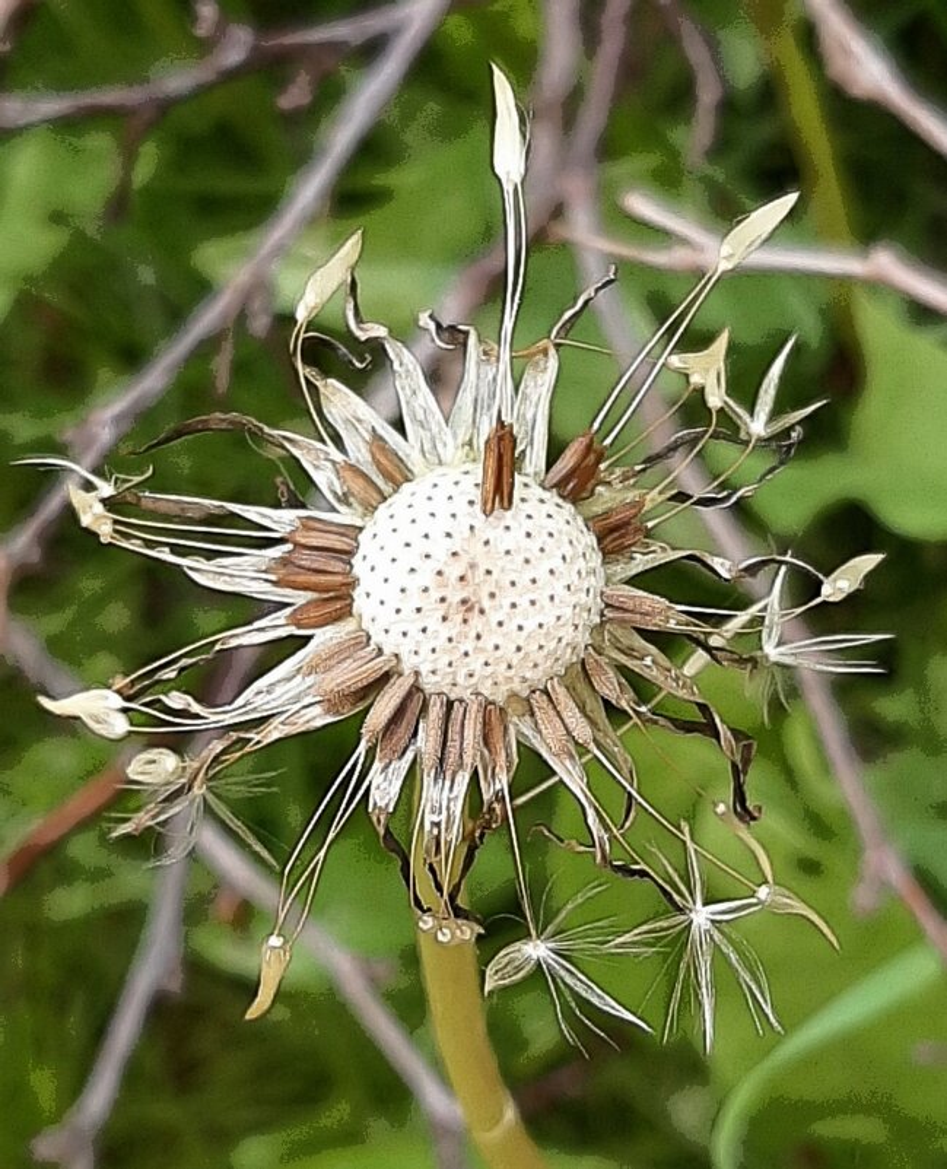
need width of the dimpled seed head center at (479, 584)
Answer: 0.01m
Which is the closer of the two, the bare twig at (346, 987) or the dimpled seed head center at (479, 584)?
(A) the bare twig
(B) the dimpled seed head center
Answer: B
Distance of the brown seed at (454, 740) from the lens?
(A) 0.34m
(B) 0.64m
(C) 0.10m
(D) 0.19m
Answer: C
